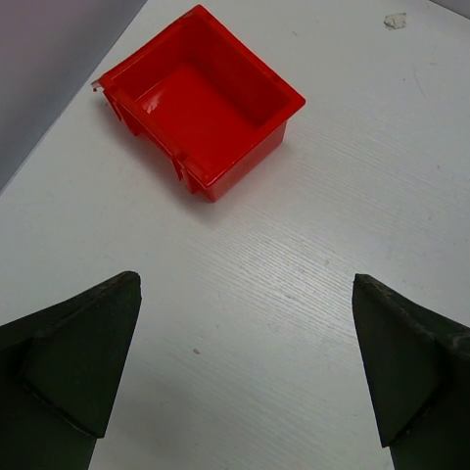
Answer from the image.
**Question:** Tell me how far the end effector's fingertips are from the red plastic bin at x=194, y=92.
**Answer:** Right now, the red plastic bin at x=194, y=92 is 32.8 cm from the gripper tips.

